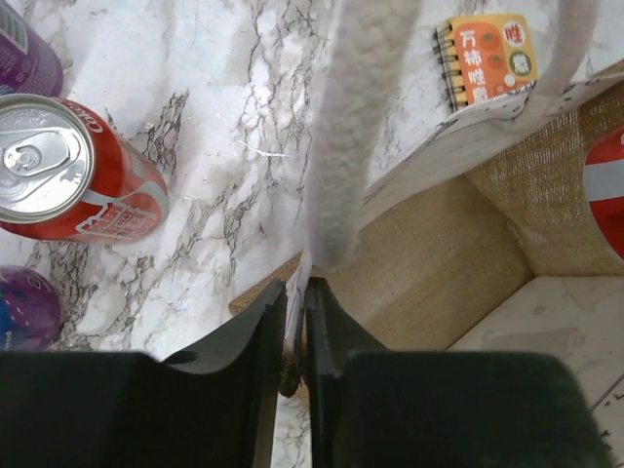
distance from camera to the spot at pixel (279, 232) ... 28.4 cm
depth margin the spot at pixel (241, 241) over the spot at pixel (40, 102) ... 12.1 cm
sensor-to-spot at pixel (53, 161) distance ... 15.7 cm
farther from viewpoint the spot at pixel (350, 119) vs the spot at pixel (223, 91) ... The spot at pixel (223, 91)
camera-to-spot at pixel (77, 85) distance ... 26.8 cm
